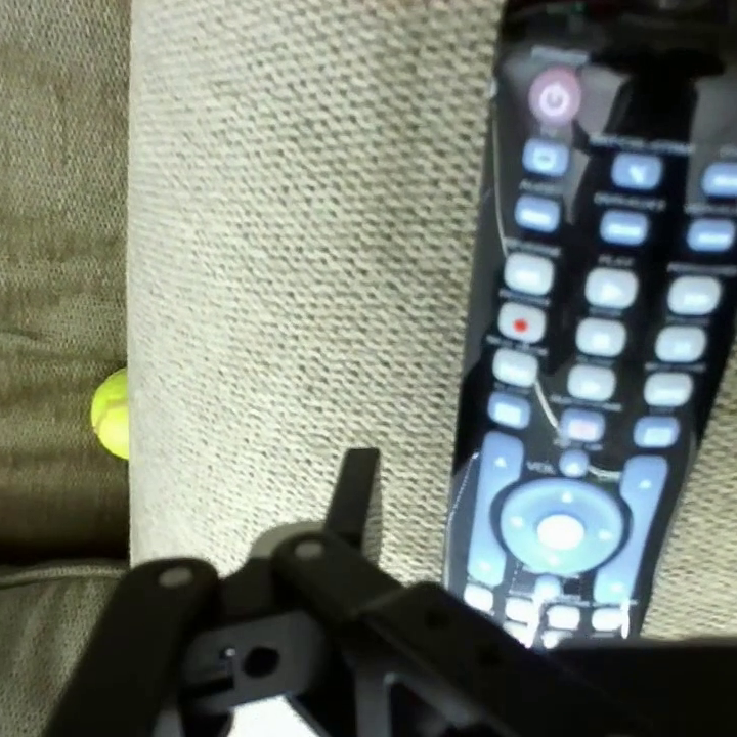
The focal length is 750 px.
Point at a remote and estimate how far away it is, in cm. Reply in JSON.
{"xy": [651, 93], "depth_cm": 11.3}
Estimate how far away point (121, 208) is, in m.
0.451
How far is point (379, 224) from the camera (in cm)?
16.7
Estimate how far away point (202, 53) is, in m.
0.186
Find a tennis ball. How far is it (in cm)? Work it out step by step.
Position in the image: (110, 413)
Endpoints: (110, 376), (110, 451)
Span in pixels = 451 - 376 = 75 px
Physical span: about 5.0 cm
Distance from the camera = focal length * physical span / span in pixels = 750 * 5.0 / 75 = 50.0 cm
